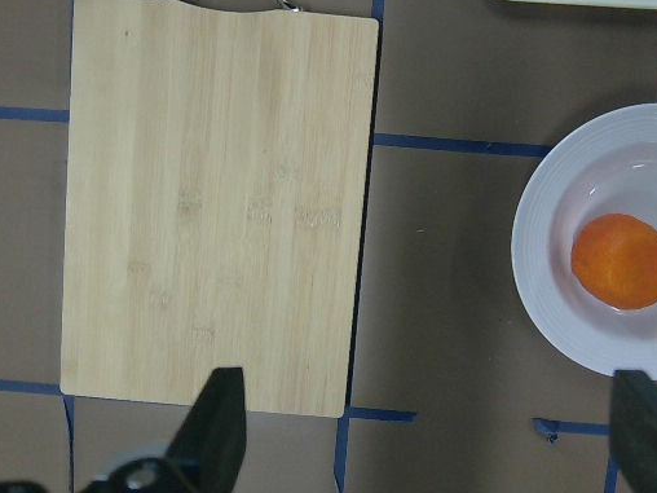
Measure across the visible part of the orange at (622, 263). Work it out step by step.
Actual span ≈ 6.8 cm
Edge pixels: (600, 300), (646, 224)
Apparent span = √((646 - 600)² + (300 - 224)²) = 89 px
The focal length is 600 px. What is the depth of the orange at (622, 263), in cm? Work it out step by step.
Distance = focal length · actual span / apparent span = 600 · 6.8 / 89 = 45.8 cm
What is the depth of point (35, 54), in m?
0.491
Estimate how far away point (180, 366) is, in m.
0.517
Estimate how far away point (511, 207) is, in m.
0.506
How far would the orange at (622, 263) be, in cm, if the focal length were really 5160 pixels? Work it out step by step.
Distance = focal length · actual span / apparent span = 5160 · 6.8 / 89 = 394.2 cm
